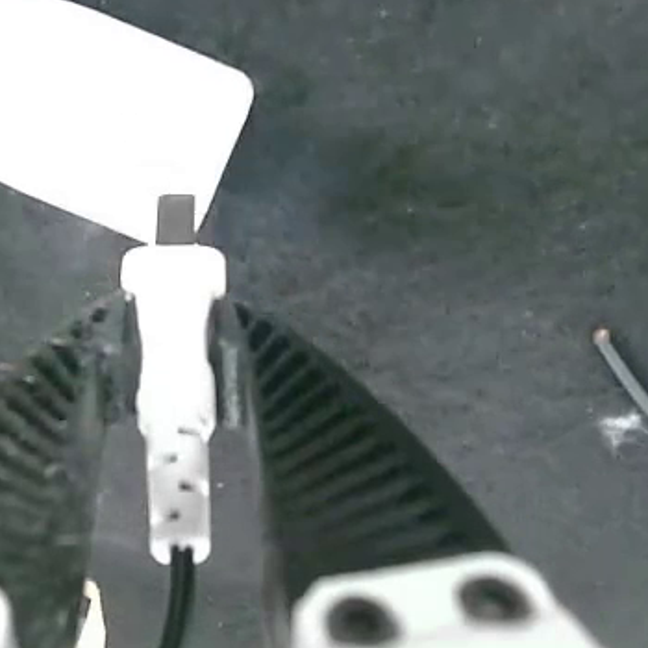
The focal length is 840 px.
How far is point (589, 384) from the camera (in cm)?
18.0
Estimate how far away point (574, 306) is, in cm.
16.9
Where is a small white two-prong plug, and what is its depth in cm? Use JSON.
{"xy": [174, 336], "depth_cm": 11.9}
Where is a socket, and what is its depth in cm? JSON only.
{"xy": [89, 113], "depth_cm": 14.0}
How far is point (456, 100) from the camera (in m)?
0.147
